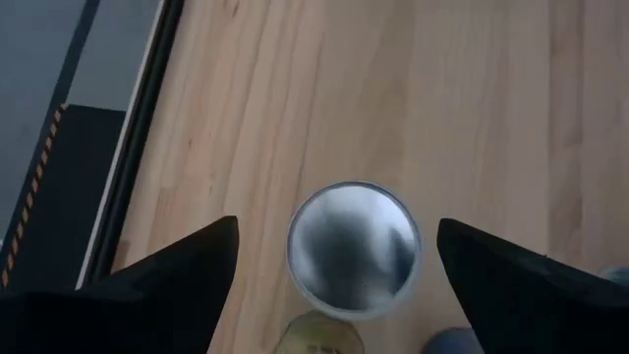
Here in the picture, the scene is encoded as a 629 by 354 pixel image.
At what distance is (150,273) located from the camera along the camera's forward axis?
0.065m

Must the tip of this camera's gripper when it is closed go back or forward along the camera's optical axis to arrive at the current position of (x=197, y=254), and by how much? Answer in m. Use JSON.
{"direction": "back", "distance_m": 0.034}

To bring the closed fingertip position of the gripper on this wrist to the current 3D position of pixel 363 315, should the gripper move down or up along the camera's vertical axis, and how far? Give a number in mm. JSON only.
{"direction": "down", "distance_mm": 47}

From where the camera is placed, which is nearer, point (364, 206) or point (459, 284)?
point (459, 284)

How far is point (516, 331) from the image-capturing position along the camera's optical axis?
0.074 metres

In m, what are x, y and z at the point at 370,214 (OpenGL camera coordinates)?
(0.027, -0.018, -0.165)

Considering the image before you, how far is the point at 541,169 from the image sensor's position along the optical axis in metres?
0.399

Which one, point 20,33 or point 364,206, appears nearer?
point 364,206

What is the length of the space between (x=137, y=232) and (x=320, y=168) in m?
0.256

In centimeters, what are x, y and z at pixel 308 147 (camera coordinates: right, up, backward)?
(-1.2, 4.4, -42.5)

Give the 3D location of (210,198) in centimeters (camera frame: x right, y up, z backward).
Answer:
(-14.0, -2.4, -42.1)

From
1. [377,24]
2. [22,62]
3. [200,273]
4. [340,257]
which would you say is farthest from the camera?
[22,62]

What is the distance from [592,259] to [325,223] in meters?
0.390

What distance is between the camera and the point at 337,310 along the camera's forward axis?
0.156 meters

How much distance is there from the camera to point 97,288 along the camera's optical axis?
0.060m

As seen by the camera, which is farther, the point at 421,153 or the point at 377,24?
the point at 377,24

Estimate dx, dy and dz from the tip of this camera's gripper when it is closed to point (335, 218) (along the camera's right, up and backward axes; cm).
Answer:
(0.0, -0.1, -5.8)

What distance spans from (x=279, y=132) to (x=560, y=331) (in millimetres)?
395

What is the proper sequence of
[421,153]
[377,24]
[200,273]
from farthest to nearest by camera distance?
1. [377,24]
2. [421,153]
3. [200,273]

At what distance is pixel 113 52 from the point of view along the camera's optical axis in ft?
4.729

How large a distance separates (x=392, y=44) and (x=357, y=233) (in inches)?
14.45

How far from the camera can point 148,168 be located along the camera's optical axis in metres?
0.435

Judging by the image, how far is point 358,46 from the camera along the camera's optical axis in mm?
450

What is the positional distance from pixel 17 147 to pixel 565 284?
1.911 metres

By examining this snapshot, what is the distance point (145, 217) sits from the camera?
1.379 ft

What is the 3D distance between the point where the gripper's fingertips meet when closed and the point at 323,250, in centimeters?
5.8

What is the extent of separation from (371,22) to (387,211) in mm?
385
